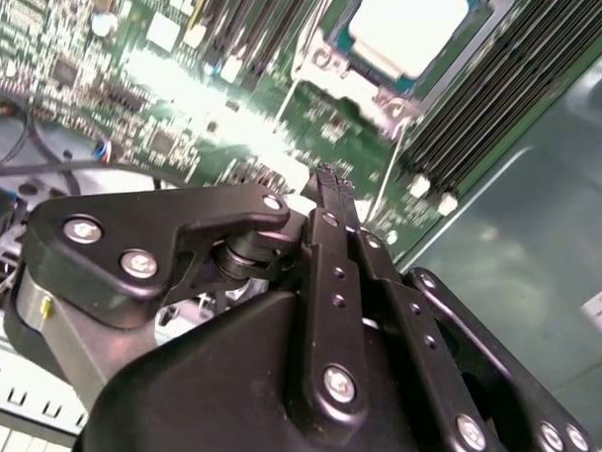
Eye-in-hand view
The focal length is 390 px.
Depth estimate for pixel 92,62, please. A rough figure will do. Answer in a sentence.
The depth at pixel 92,62 is 20 centimeters.
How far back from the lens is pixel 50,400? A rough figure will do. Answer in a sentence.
In camera coordinates, pixel 50,400 has a depth of 21 centimeters.
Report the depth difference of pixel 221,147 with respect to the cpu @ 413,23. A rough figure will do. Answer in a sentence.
The extra depth of pixel 221,147 over the cpu @ 413,23 is 4 centimeters.
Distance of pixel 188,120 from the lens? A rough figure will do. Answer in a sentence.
From the look of it, pixel 188,120 is 21 centimeters from the camera.
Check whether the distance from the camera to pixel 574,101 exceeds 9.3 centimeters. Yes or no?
Yes
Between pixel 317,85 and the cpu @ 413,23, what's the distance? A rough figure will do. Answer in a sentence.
The cpu @ 413,23 lies at a distance from pixel 317,85 of about 5 centimeters.
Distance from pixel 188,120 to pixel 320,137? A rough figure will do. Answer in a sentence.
Pixel 320,137 and pixel 188,120 are 7 centimeters apart.
